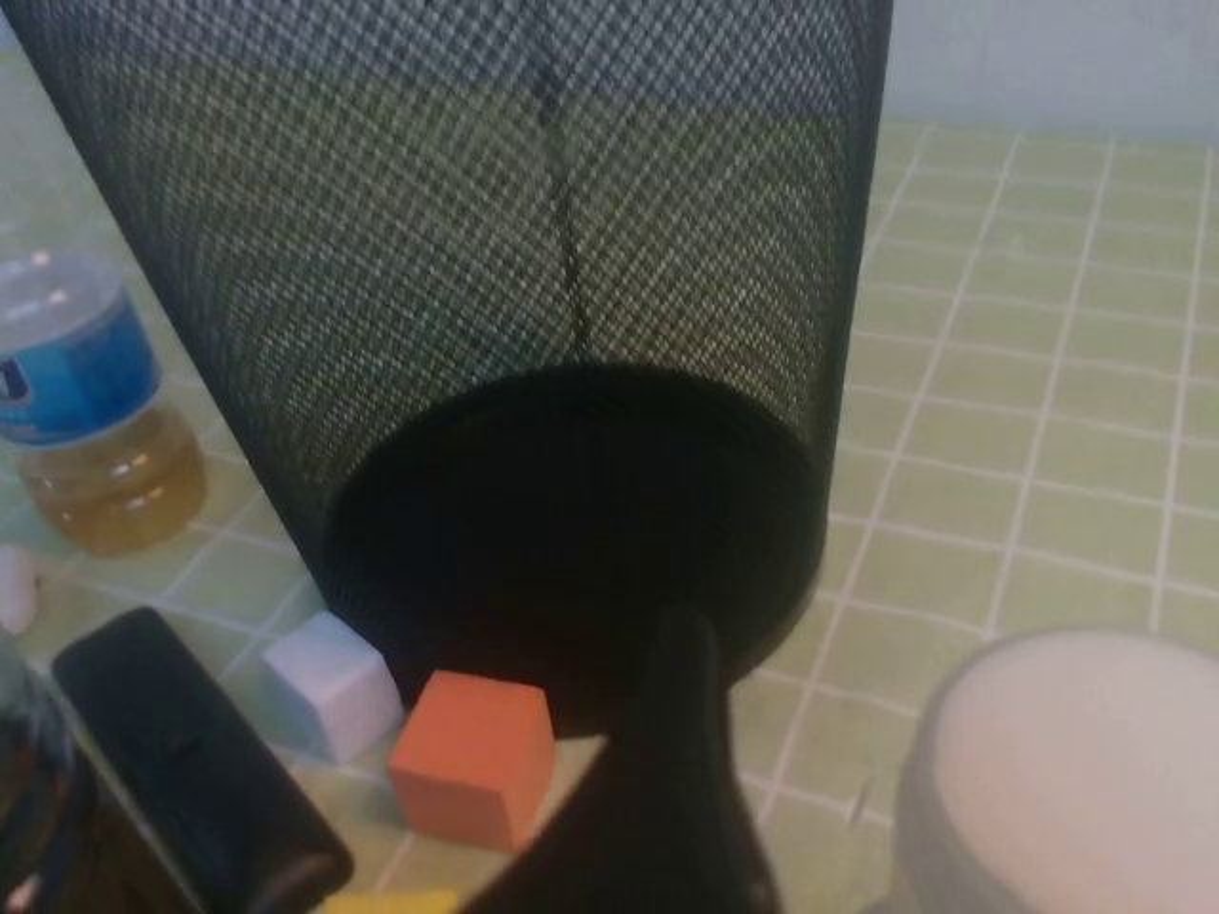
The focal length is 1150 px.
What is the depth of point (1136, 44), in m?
0.62
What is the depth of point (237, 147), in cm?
26.4
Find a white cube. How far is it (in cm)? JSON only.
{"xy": [328, 675], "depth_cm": 36.2}
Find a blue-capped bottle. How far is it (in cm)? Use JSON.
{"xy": [107, 452], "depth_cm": 43.2}
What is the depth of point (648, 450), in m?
0.33
